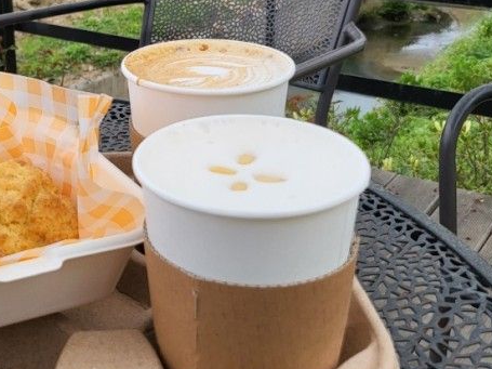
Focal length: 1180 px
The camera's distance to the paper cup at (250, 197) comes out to 0.436 m.
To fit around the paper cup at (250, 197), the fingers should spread 0.081 m.
